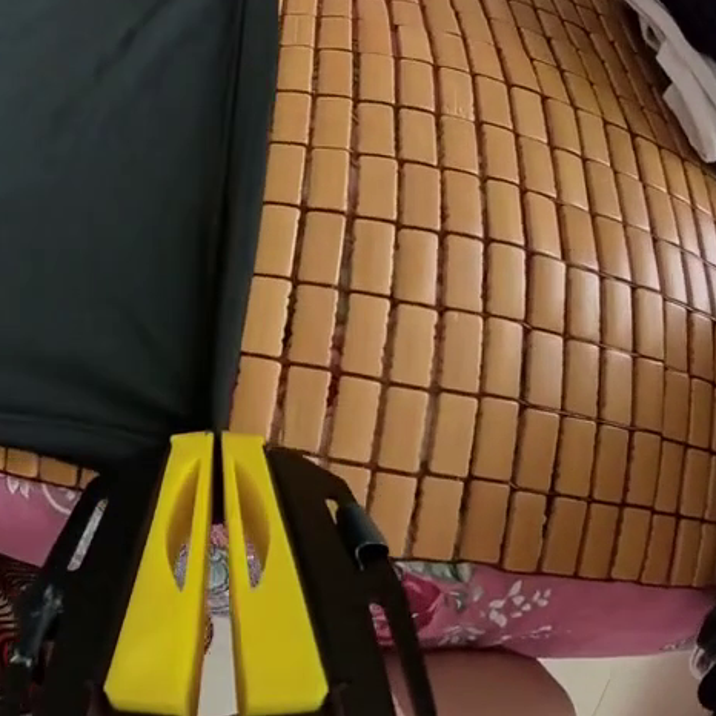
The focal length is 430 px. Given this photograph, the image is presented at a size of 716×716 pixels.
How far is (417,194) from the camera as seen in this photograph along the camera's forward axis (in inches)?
8.06

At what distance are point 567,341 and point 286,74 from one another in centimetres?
19.5

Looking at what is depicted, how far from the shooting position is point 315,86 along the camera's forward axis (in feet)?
0.698

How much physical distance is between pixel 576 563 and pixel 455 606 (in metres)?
0.063

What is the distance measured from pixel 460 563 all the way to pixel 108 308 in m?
0.193

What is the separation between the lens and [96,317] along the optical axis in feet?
0.539

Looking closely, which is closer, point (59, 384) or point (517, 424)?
point (59, 384)

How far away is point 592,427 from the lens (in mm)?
197

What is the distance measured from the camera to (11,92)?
0.178 meters

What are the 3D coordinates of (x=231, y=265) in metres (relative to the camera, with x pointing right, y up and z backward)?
(-0.050, 0.039, -0.169)

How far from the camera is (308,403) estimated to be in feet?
0.592

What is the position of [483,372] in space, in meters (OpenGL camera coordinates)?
(0.056, -0.005, -0.195)

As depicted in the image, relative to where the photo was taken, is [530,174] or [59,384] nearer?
[59,384]

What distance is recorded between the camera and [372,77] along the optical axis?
0.217 m

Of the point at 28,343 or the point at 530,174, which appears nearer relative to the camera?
the point at 28,343

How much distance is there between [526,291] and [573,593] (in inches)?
5.69

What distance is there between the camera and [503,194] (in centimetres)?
21.2

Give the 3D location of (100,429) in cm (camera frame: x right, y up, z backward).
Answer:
(-11.0, -2.9, -15.9)

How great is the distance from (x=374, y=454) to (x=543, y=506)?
84 mm

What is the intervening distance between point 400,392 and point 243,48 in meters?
0.190

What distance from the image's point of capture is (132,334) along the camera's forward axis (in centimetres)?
16.6
